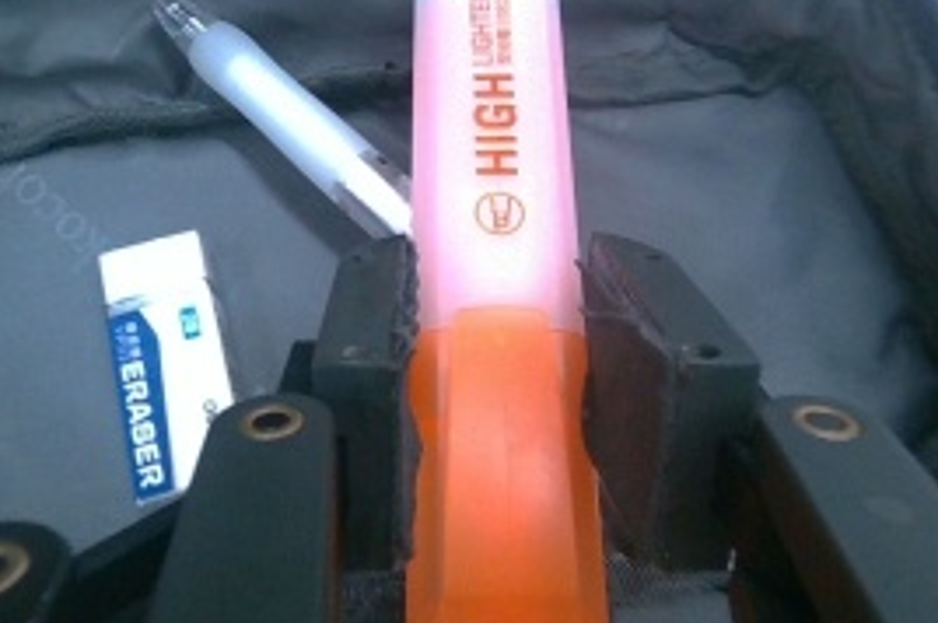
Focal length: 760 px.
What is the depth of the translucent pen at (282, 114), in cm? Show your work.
Real size: about 1.1 cm
Edge pixels: (264, 134), (306, 88)
Apparent size = sqrt((306 - 264)^2 + (134 - 88)^2) = 62 px
Depth = focal length * real size / apparent size = 760 * 1.1 / 62 = 13.5 cm
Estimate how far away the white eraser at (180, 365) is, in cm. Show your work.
Real size: about 1.6 cm
Edge pixels: (118, 376), (222, 359)
Apparent size = sqrt((222 - 118)^2 + (376 - 359)^2) = 105 px
Depth = focal length * real size / apparent size = 760 * 1.6 / 105 = 11.6 cm
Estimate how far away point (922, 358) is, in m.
0.130
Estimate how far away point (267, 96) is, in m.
0.132
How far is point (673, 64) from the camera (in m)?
0.157
